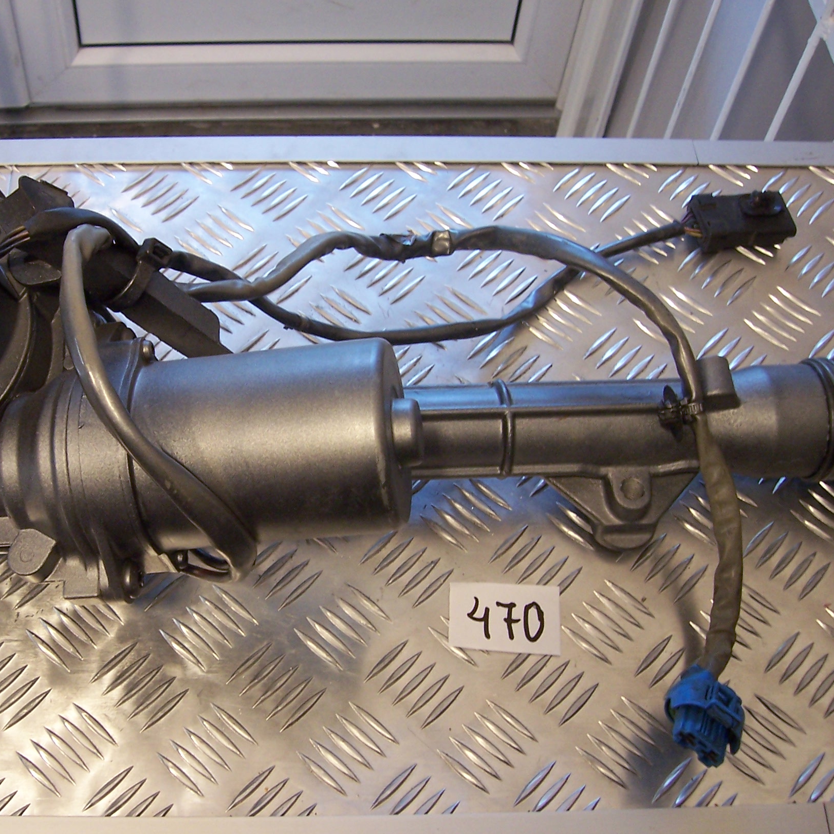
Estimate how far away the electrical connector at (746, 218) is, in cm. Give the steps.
Edges: (683, 224), (791, 217)
Real span ≈ 5.4 cm
Span in the image = √((791 - 683)² + (224 - 217)²) = 108 px
Focal length ≈ 1230 px
Distance = focal length · real span / span in the image = 1230 · 5.4 / 108 = 61.5 cm
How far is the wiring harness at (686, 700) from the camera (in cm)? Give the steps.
Edges: (59, 266), (742, 545)
Real span ≈ 30.5 cm
Span in the image = √((742 - 59)² + (545 - 266)²) = 738 px
Distance = focal length · real span / span in the image = 1230 · 30.5 / 738 = 50.8 cm
